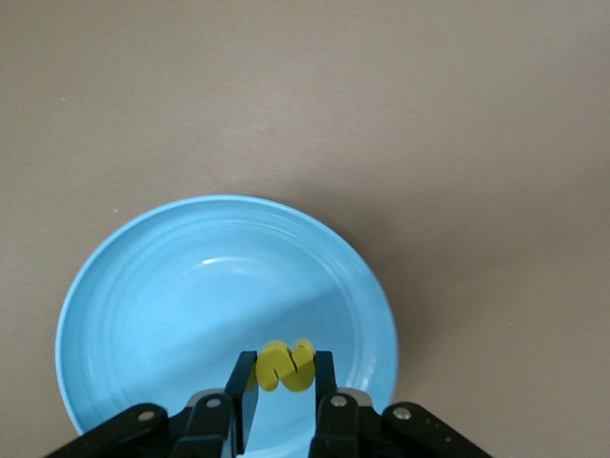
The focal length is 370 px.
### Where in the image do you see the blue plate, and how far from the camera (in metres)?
x=114, y=315, 0.225 m

